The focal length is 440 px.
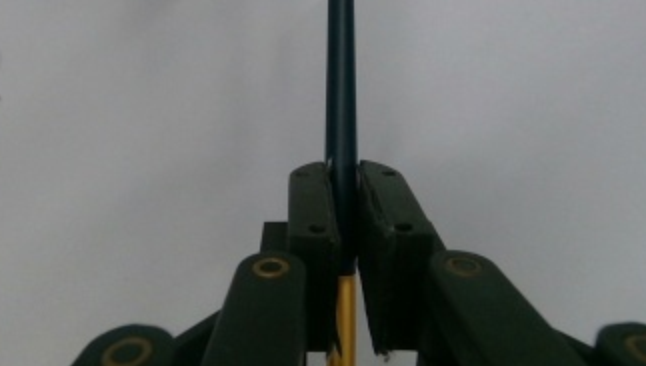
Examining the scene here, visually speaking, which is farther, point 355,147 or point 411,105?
point 411,105

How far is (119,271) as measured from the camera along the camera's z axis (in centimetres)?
14.3

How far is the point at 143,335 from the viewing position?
0.059 metres

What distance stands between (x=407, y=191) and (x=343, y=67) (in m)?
0.031

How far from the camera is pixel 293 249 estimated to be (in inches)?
3.04

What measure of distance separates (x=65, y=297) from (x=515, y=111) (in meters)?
0.165

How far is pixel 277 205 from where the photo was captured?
14.6cm

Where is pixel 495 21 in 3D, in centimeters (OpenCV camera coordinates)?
(6.0, -5.7, 15.3)

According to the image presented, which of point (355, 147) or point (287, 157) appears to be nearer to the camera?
point (355, 147)

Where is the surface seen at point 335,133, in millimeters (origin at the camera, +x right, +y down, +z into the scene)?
(3, -11, 98)

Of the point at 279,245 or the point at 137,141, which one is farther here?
the point at 137,141

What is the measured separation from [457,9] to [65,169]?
0.486ft

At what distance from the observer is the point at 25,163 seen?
14.6 cm

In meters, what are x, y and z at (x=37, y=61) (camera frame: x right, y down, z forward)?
(-0.103, -0.044, 0.149)

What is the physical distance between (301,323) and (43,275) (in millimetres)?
124

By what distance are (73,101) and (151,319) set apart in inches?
3.19

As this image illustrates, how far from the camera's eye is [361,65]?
151mm

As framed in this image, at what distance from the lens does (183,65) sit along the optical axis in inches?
5.90

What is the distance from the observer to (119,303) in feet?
0.466

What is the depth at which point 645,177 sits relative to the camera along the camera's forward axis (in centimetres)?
14.9

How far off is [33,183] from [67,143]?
0.059 feet
